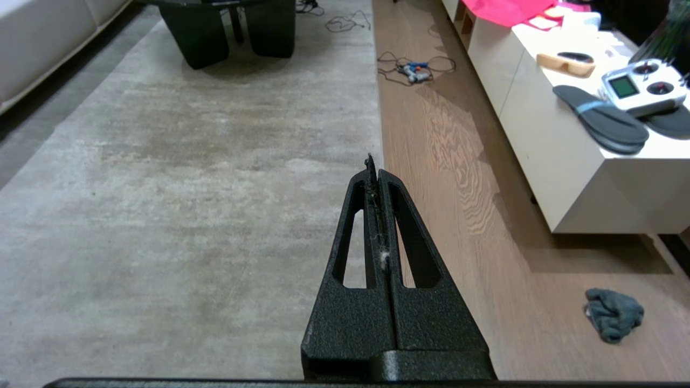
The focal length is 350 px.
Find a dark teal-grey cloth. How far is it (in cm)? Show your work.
Location: (616, 311)
Endpoints: (593, 324), (628, 295)
Size in the image = √((628 − 593)² + (324 − 295)²) = 45 px
Physical size ≈ 11.5 cm
Distance from the camera = focal length × physical size / size in the image = 350 × 11.5 / 45 = 89.4 cm
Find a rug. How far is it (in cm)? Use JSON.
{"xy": [171, 203], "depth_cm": 122.4}
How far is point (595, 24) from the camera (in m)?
1.132
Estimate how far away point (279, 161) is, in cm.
137.1
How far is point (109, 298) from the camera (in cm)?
99.0
